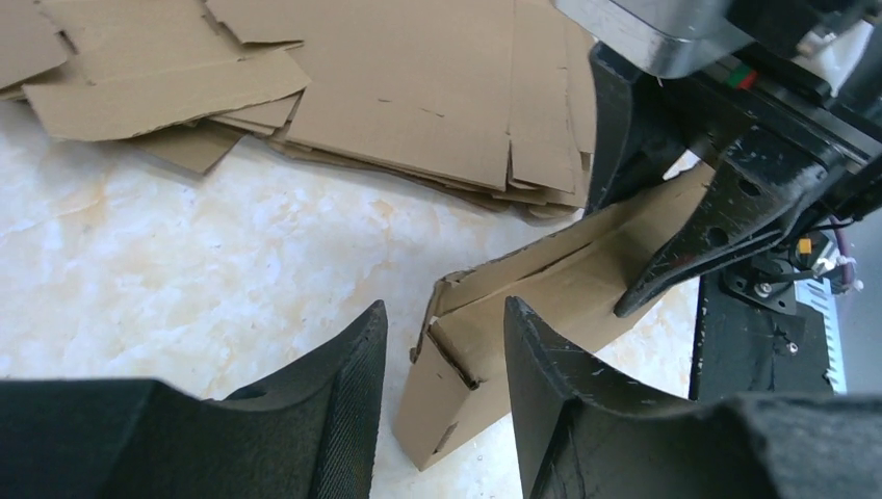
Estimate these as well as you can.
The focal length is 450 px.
In this picture, how far from the camera is the cardboard @ <31, 47> in cm? Digits only.
31
Looking down from my wrist, is the cardboard @ <31, 47> off to my left?
yes
Before grasping the plain brown corrugated paper box @ <571, 272>, should you move the gripper right?
yes
How far forward of the tool tip is the plain brown corrugated paper box @ <571, 272>, along the tool axis in cm? Digits only.
4
